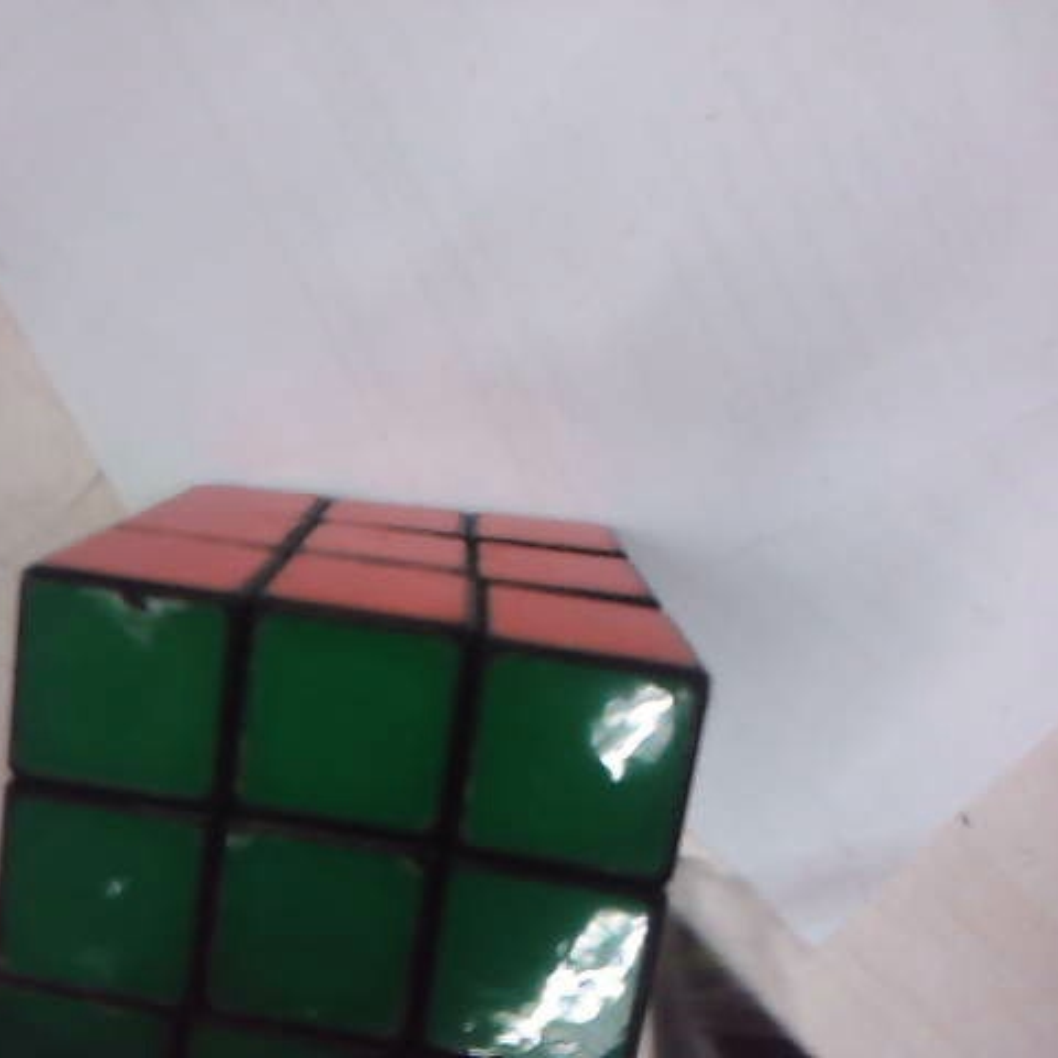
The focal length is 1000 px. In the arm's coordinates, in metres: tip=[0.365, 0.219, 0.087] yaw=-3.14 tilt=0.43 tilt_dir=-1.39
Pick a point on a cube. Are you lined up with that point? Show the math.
Cube: pixel (351, 754)
Going straight down, the gripper lands at: (307, 915)
Gap right in the picture ≈ 0.005 m
Gap up in the picture ≈ 0.018 m
Picture right, in the arm's axes = (cos(yaw), sin(yaw)) = (cos(-3.14), sin(-3.14)) = (-1.000, -0.002)
Picture up, in the arm's axes = (-sin(yaw), cos(yaw)) = (0.002, -1.000)
Move = gap right × picture right + gap up × picture up = 0.005 × (-1.000, -0.002) + 0.018 × (0.002, -1.000) = (-0.005, -0.018) m
New position = tip + move = (0.365, 0.219) + (-0.005, -0.018) = (0.360, 0.201) m
Length of the move = √((-0.005)² + (-0.018)²) = 0.019 m
Lined up (within 0.02 m)? 0.019 < 0.02, so yes
